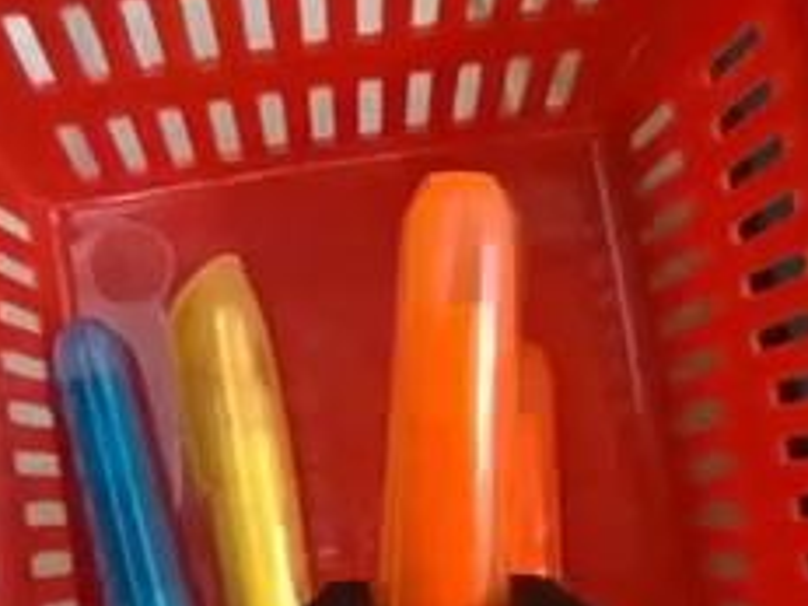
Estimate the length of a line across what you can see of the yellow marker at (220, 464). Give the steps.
True span ≈ 1.6 cm
Edges: (183, 470), (290, 455)
Span in pixels = √((290 - 183)² + (470 - 455)²) = 108 px
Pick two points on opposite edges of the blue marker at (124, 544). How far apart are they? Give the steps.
True span ≈ 1.2 cm
Edges: (91, 550), (177, 536)
Span in pixels = √((177 - 91)² + (550 - 536)²) = 87 px
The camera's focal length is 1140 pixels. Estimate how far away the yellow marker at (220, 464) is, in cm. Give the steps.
Depth = focal length × true span / span in pixels = 1140 × 1.6 / 108 = 16.9 cm
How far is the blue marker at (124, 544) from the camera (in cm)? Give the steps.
Depth = focal length × true span / span in pixels = 1140 × 1.2 / 87 = 15.7 cm
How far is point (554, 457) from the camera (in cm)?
16.6
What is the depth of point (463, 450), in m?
0.097
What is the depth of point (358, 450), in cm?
17.0
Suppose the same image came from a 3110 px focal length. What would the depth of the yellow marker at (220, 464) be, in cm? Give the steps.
Depth = focal length × true span / span in pixels = 3110 × 1.6 / 108 = 46.1 cm
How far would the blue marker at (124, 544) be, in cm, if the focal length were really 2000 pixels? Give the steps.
Depth = focal length × true span / span in pixels = 2000 × 1.2 / 87 = 27.6 cm
